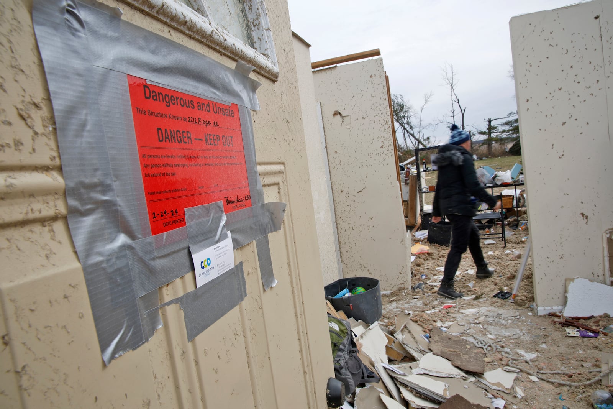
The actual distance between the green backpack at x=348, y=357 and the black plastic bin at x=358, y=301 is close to 69 centimetres.
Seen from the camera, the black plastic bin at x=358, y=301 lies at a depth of 271 centimetres.
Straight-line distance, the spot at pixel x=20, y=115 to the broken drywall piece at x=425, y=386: 204 centimetres.
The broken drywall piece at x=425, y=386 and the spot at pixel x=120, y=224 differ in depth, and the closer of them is the spot at pixel x=120, y=224.
